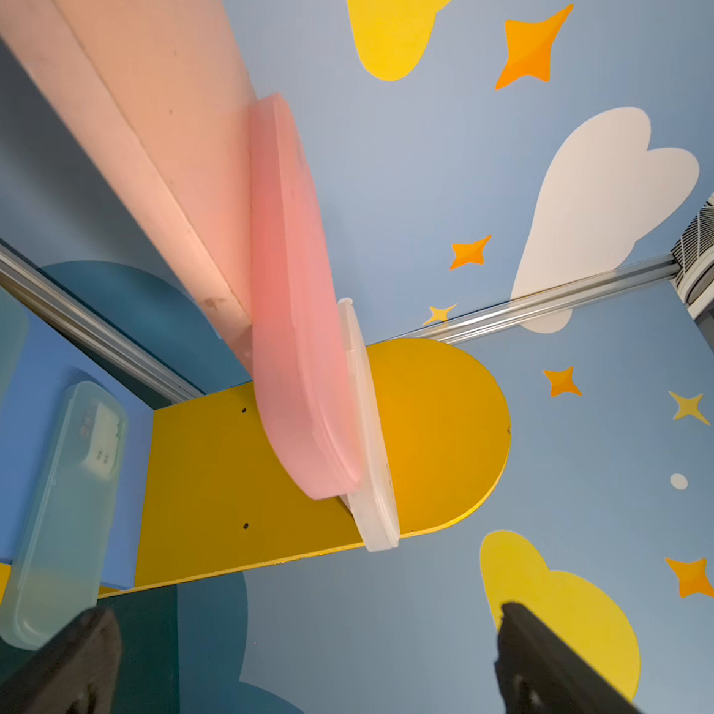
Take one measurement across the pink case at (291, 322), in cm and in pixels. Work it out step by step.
True size ≈ 18.7 cm
Opposite edges: (255, 103), (321, 499)
Size in pixels = √((321 - 255)² + (499 - 103)²) = 401 px
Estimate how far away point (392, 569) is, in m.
0.684
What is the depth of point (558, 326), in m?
0.729
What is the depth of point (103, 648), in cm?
8.6
